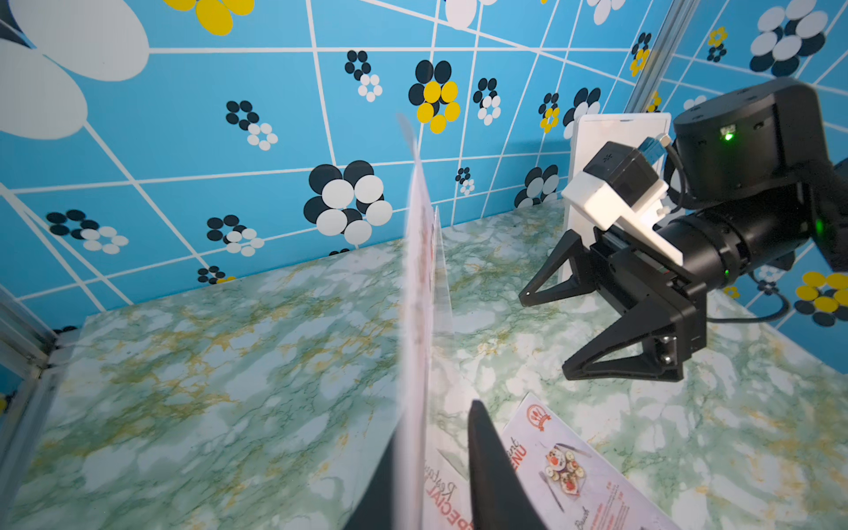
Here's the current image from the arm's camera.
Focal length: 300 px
Q: Is the target, the paper located at (581, 495), left or right of where the fingers are?
a) right
b) left
A: a
Q: What's the depth of the paper located at (581, 495) in this frame?
a) 249.0 centimeters
b) 35.5 centimeters
c) 68.0 centimeters
d) 130.1 centimeters
A: b
Q: In the wrist image, what vertical offset does the paper located at (581, 495) have from the end effector's pointing axis?
a) down 32.0 centimeters
b) up 32.0 centimeters
A: a
